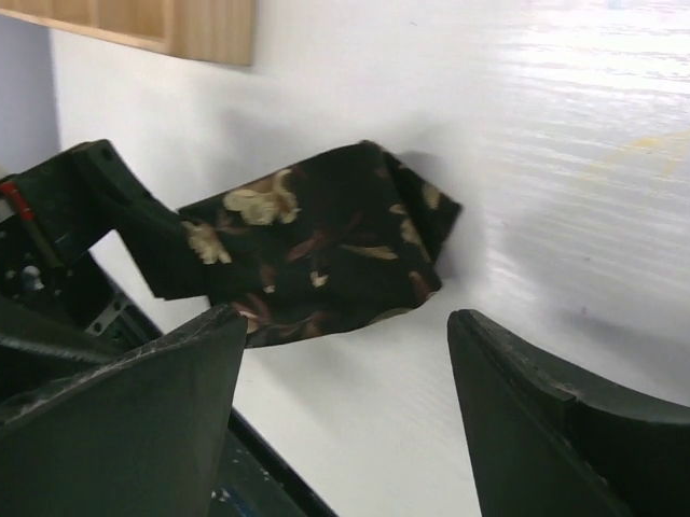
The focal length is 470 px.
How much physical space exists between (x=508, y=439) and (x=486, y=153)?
11.3 centimetres

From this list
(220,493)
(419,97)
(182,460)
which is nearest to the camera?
(182,460)

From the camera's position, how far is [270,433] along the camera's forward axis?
1.085ft

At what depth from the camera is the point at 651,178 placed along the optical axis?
13.6 centimetres

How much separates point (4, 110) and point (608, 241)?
2.306ft

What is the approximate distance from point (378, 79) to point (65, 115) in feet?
1.699

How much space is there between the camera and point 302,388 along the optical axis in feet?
0.953

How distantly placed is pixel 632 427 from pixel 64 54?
64.5 centimetres

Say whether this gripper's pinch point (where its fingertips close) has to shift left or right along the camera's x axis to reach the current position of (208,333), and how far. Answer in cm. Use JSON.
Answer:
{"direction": "left", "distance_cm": 3.3}

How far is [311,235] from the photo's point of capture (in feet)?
0.644

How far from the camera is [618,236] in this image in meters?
0.146

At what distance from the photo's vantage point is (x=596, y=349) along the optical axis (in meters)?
0.156

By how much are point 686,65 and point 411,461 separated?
0.647 feet

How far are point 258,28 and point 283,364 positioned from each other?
203 mm

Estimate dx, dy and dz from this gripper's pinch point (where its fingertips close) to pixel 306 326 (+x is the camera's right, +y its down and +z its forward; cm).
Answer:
(-1.7, 1.3, 5.9)

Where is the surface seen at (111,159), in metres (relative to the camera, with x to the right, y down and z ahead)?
(-0.134, -0.057, 0.268)

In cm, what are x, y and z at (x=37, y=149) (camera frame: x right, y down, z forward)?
(-41.6, -14.8, 63.0)

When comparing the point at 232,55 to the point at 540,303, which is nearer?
the point at 540,303

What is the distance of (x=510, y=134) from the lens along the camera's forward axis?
166mm

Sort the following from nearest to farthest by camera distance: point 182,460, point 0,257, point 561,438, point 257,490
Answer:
1. point 561,438
2. point 182,460
3. point 0,257
4. point 257,490

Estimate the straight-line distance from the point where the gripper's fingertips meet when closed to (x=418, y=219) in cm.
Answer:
6.4

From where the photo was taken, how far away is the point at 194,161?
0.343 meters

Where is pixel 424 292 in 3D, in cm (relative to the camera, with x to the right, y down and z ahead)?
(3.2, 1.4, 18.9)

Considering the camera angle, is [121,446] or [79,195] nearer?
[121,446]

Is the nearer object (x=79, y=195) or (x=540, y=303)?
(x=540, y=303)

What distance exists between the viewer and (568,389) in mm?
78

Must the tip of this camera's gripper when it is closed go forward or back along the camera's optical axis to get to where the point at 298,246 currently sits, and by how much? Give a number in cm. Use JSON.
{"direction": "forward", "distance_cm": 5.0}
